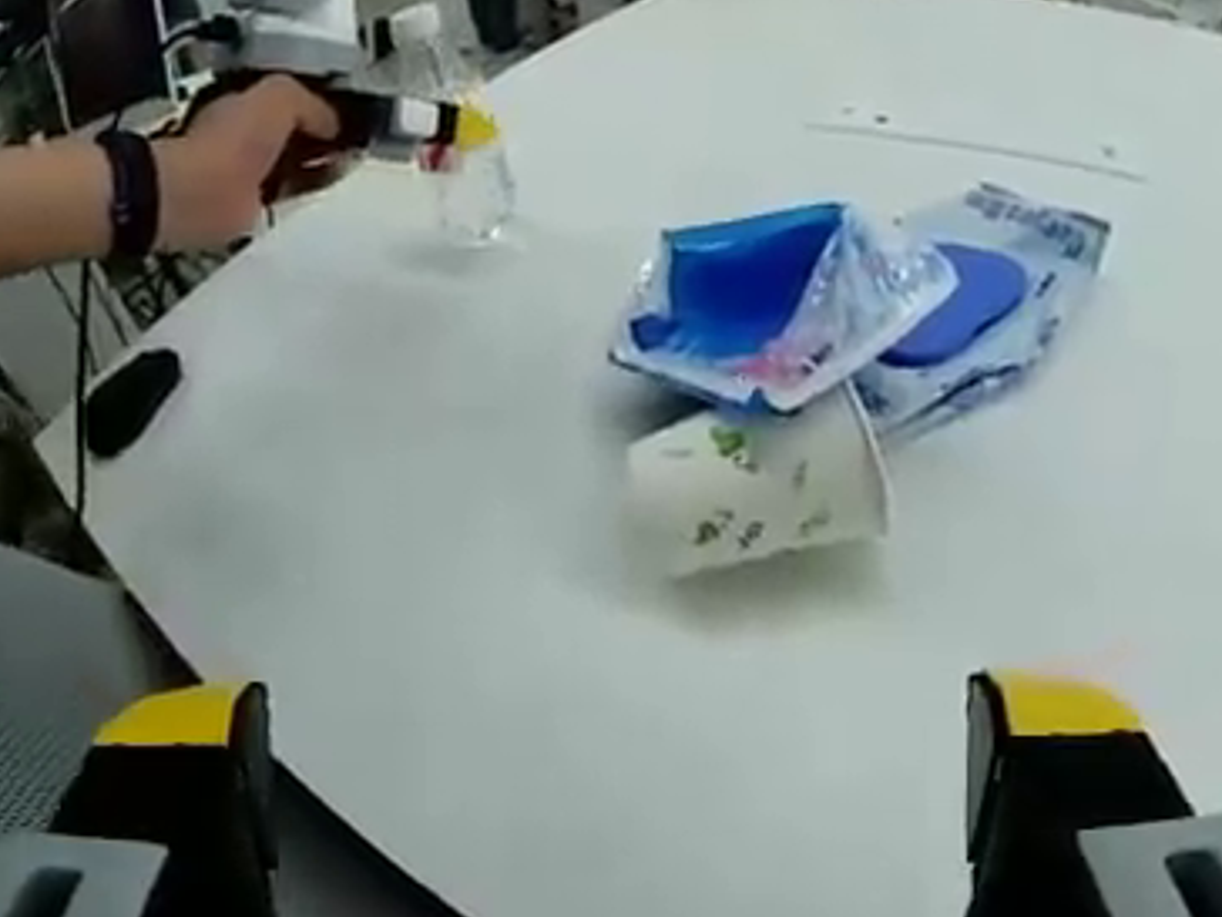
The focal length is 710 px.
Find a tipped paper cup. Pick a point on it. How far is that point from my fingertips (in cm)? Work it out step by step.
Where the fingertips would meet: pixel (672, 677), depth ≈ 12.8 cm
Tipped paper cup: pixel (757, 488), depth ≈ 22.7 cm
Forward = object depth − fingertip depth = 22.7 − 12.8 = 9.9 cm
Right of the fingertips ≈ 3.5 cm
Down from the fingertips ≈ -2.2 cm
Straight-line distance = √(forward² + right² + down²) = √(9.9² + 3.5² + (-2.2)²) = 10.7 cm
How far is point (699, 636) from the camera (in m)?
0.242
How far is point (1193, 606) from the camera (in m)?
0.191
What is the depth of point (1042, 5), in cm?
75.0
